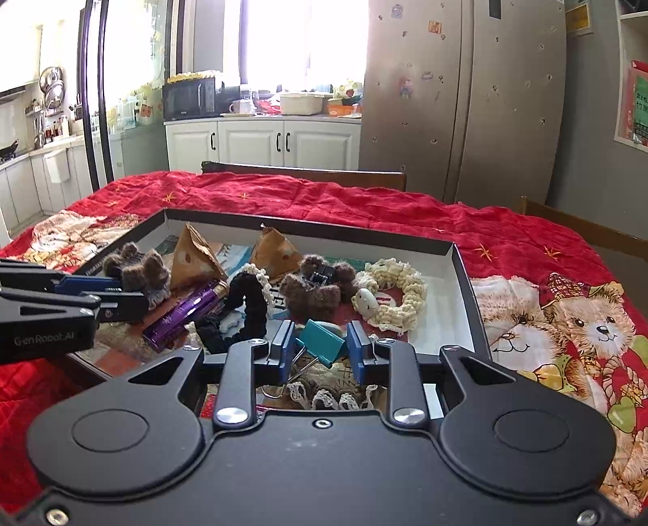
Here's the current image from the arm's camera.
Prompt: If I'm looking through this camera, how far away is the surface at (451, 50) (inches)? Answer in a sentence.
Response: The camera sees the surface at (451, 50) at a depth of 36.6 inches.

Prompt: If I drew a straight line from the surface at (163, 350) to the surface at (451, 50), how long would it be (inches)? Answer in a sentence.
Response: The estimated distance from the surface at (451, 50) to the surface at (163, 350) is 52.2 inches.

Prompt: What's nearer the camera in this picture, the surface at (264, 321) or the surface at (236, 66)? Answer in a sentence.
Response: Of the surface at (264, 321) and the surface at (236, 66), nearest the camera position is the surface at (264, 321).

